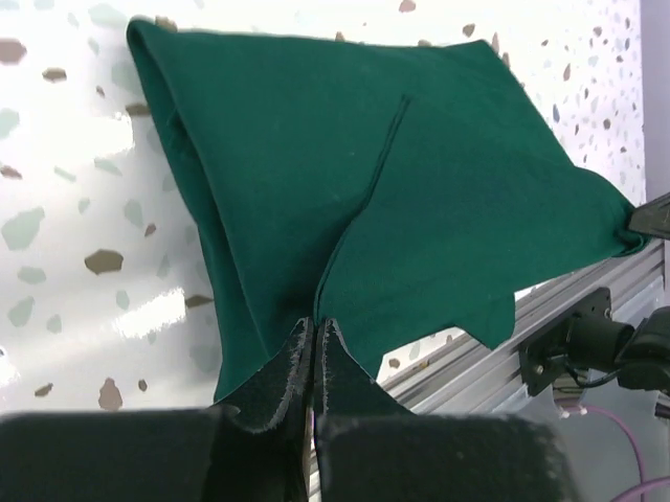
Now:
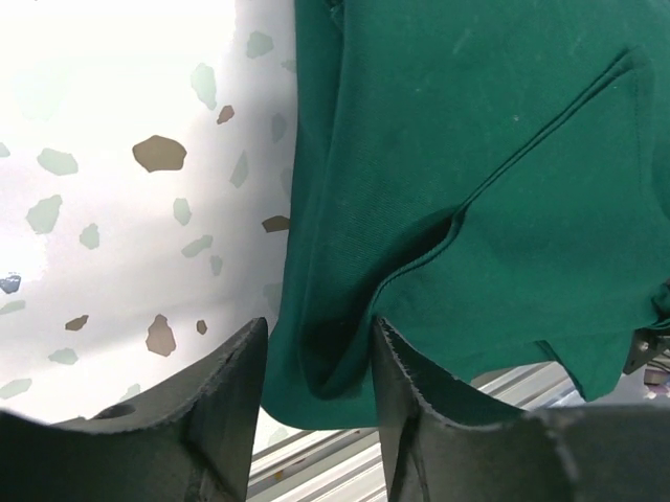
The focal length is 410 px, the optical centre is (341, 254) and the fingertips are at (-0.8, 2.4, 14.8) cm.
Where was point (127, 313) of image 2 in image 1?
[84, 378]
